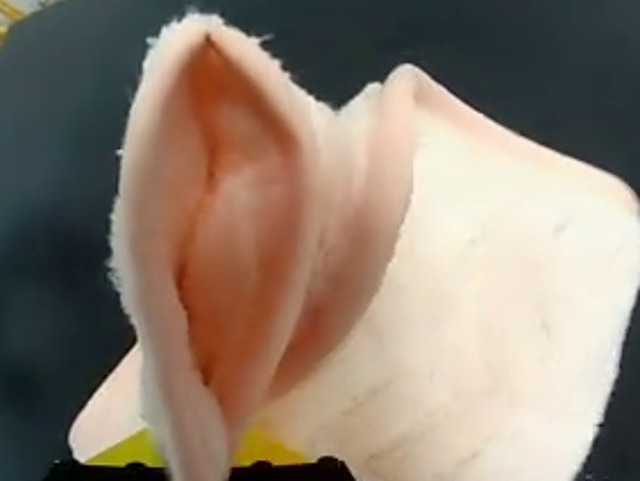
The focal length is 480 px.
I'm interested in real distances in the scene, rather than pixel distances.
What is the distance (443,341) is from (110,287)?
0.198 meters

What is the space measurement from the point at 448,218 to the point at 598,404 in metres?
0.087

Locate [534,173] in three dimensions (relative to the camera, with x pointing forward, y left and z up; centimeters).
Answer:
(17.0, -8.4, 2.5)

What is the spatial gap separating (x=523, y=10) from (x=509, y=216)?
4.12 inches

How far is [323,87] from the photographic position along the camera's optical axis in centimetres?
23.1

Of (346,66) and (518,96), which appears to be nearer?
(518,96)

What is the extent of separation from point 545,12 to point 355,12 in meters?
0.101

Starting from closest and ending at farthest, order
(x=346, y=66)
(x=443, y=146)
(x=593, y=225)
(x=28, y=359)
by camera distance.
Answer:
(x=593, y=225) < (x=443, y=146) < (x=346, y=66) < (x=28, y=359)

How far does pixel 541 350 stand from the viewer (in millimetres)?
150

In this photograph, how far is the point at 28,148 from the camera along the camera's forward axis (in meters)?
0.356

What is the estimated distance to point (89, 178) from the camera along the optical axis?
0.985 feet

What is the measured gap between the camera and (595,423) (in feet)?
0.447

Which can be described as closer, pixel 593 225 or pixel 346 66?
pixel 593 225

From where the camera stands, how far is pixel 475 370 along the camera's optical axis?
156 mm

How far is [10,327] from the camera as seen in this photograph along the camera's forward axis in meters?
0.308

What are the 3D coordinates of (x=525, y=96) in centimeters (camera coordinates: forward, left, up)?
(18.6, -9.1, 6.0)

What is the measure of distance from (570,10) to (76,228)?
1.059ft

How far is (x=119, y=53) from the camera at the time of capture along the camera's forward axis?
0.324 meters

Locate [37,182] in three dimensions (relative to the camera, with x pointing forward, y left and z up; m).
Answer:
(0.335, 0.225, 0.049)

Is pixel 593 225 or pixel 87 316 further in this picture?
pixel 87 316

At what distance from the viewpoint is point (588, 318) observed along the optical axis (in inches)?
5.78

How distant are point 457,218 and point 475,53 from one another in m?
0.083

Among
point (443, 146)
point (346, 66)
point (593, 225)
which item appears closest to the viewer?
point (593, 225)
